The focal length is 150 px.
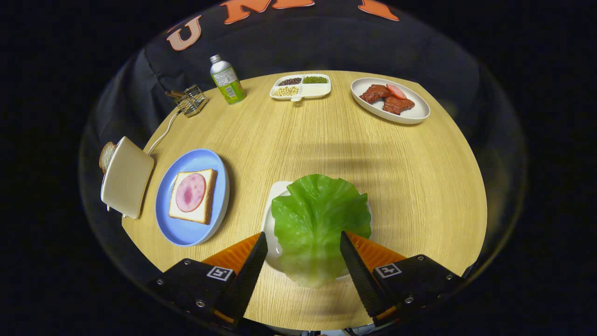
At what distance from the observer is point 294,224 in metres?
0.151

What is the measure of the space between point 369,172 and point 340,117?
14.1cm

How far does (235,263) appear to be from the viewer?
0.082 meters

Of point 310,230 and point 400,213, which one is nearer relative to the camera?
point 310,230

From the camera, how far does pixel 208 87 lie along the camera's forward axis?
2.078 ft

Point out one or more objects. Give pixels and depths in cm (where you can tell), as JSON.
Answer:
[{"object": "single bread slice", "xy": [107, 156]}, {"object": "white tray", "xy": [272, 240], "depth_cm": 17.8}, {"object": "small wire rack", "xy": [191, 100]}, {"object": "white cord", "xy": [163, 133]}, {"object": "round wooden table", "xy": [326, 140], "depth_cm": 25.5}, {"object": "single lettuce leaf", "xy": [319, 219], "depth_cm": 14.9}]

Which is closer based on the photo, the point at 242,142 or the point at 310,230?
the point at 310,230

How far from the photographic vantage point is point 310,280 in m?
0.120

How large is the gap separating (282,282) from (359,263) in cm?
13.4

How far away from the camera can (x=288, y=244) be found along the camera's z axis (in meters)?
0.145

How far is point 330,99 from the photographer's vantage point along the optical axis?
309 millimetres

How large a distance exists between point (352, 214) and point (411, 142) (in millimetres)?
200

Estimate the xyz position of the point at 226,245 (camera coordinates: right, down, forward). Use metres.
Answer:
(-0.115, 0.123, 0.187)

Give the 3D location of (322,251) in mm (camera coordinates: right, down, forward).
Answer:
(20, 89, 134)

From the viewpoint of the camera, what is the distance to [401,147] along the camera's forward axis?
0.224 metres

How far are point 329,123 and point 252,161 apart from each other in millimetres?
165

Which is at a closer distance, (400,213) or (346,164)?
(400,213)

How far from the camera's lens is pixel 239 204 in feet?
0.721
